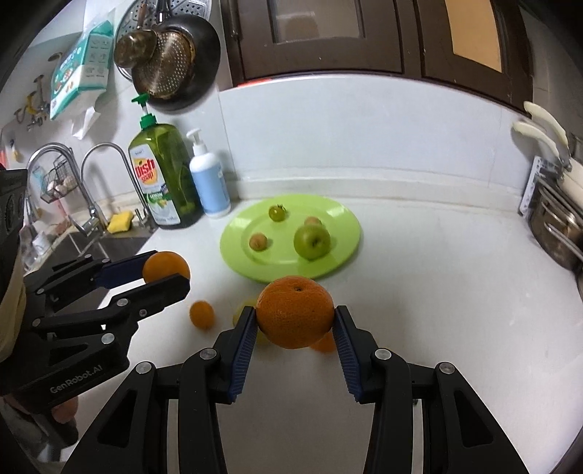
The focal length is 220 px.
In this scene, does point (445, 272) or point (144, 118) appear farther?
point (144, 118)

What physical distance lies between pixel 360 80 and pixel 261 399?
0.48 meters

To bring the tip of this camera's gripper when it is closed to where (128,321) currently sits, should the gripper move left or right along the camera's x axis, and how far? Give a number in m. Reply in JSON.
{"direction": "left", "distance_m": 0.087}

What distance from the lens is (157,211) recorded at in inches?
16.00

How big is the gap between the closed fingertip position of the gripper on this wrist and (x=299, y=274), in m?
0.16

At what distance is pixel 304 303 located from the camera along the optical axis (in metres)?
0.11

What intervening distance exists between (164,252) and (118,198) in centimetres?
68.0

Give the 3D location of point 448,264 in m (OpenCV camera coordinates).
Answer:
(0.233, 0.021, 0.282)

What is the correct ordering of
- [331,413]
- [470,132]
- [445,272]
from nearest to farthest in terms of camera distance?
1. [331,413]
2. [445,272]
3. [470,132]

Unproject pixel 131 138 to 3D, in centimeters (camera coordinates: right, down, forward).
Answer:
(-43.3, -29.8, 42.3)

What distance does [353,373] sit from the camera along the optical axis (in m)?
0.07

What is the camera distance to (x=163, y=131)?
32.4 centimetres

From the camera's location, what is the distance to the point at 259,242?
13.05 inches

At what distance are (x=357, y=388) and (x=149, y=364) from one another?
3.09 inches

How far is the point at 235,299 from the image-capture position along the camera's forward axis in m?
0.28

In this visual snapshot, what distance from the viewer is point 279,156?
0.43 metres

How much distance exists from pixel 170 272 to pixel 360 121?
395 mm

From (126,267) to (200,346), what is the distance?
0.14m

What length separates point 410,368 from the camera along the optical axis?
6.9 cm

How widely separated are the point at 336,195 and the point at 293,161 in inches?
4.44

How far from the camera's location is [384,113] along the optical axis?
0.34 m

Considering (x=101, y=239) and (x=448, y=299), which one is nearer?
(x=448, y=299)

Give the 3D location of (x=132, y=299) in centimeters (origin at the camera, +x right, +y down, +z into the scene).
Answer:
(-9.2, 2.8, 10.2)

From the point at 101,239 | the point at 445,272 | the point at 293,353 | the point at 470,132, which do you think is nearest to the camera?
the point at 293,353

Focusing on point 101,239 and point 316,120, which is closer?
point 316,120

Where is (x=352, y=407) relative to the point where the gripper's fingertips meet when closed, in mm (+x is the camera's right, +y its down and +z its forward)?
(53, 110, 39)

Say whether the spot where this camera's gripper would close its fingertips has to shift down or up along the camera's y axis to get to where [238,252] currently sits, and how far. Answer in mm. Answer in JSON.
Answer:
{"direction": "up", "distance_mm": 34}
